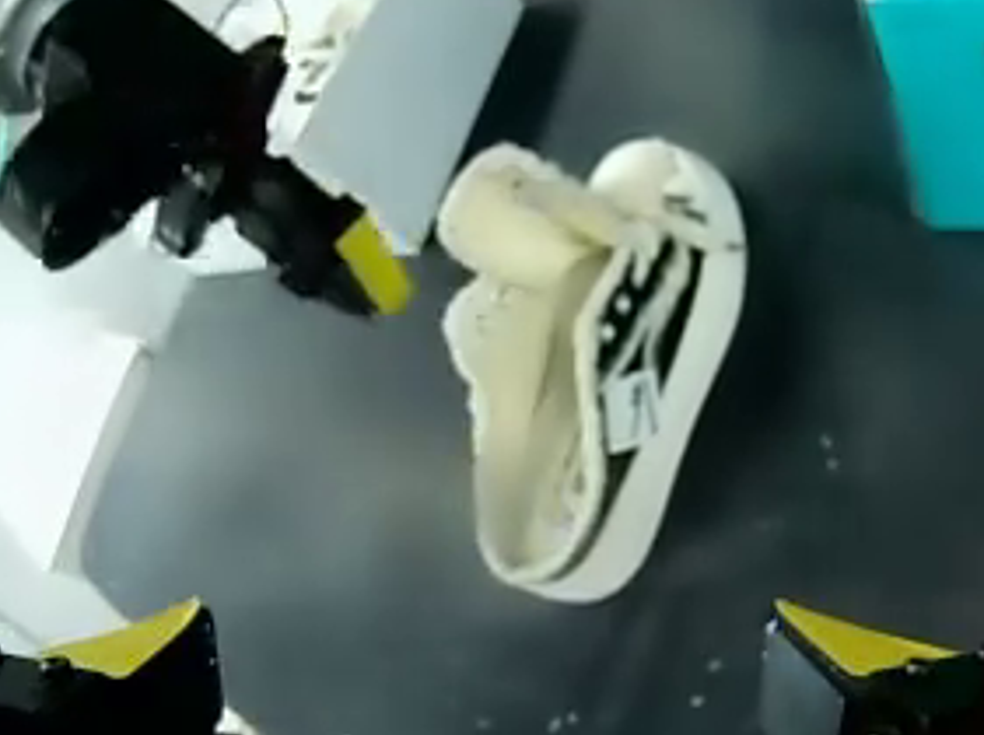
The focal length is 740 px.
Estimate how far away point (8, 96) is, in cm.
25.7
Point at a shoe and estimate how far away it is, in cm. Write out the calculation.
Position in the image: (586, 334)
Endpoints: (589, 182), (609, 591)
Apparent size = sqrt((609 - 589)^2 + (591 - 182)^2) = 409 px
True size: about 19.7 cm
Distance = focal length * true size / apparent size = 740 * 19.7 / 409 = 35.6 cm
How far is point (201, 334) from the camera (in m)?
0.75
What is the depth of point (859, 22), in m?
0.41
